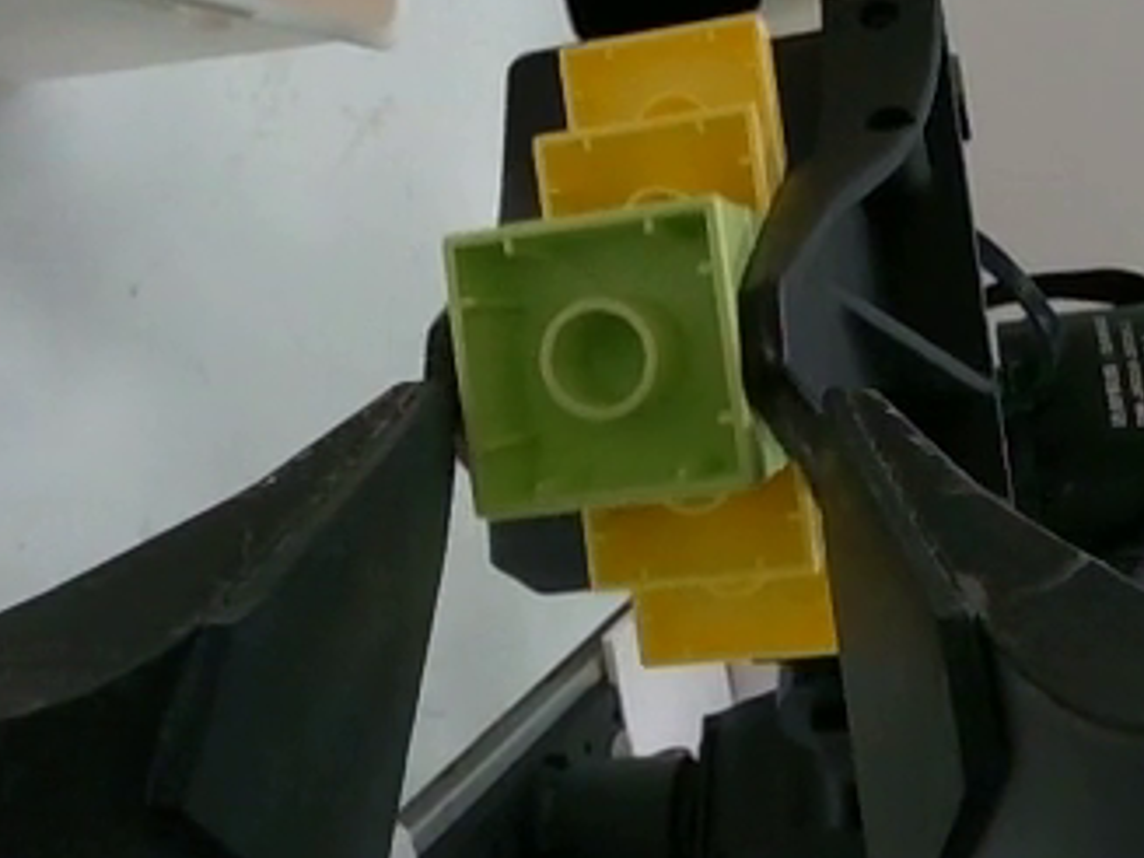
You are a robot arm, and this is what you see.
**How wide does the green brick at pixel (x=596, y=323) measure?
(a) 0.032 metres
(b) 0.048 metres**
a

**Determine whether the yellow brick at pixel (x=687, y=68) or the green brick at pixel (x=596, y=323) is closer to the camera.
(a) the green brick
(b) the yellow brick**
a

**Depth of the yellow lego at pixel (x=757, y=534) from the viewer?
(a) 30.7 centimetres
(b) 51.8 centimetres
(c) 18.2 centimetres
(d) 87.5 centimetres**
c

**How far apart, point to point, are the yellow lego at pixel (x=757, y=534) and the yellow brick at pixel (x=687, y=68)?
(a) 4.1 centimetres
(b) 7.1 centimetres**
b

